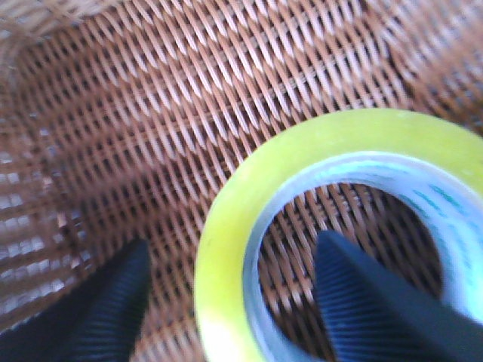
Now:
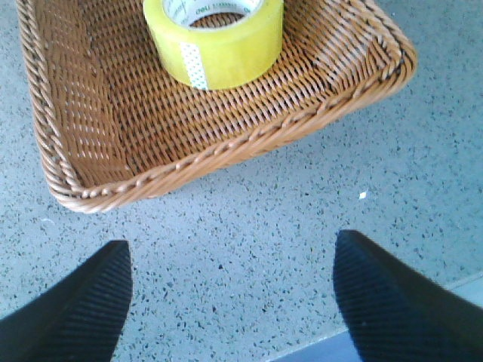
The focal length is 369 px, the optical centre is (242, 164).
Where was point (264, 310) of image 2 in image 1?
out of view
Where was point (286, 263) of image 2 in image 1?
out of view
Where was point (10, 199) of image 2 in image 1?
out of view
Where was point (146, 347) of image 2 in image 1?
out of view
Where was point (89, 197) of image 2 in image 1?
out of view
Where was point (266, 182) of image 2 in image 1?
out of view
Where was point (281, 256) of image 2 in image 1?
out of view
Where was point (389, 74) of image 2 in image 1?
out of view
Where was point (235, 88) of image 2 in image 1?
out of view
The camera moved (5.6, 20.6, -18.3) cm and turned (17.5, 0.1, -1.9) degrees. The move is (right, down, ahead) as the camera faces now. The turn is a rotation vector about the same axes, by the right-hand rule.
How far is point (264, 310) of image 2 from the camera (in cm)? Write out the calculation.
Match in image 1: out of view, so can't triangulate
Depth by eye ~ 23.6 cm
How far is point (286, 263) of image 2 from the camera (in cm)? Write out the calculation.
Match in image 1: out of view, so can't triangulate
Depth by eye ~ 24.8 cm
